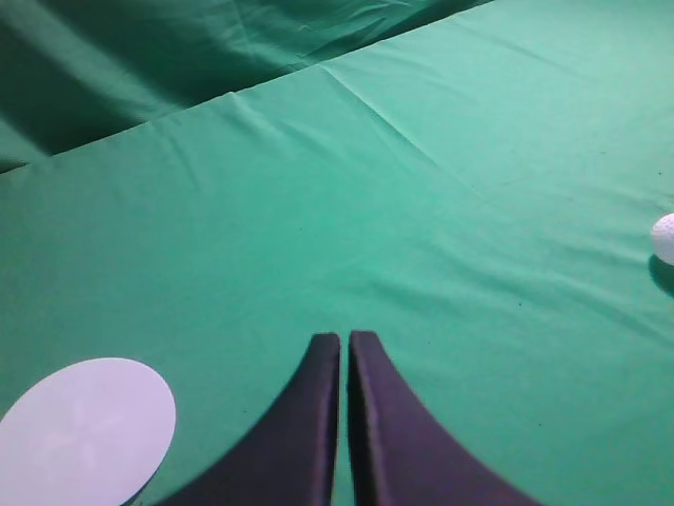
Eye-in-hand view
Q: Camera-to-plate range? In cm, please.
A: About 35.5 cm
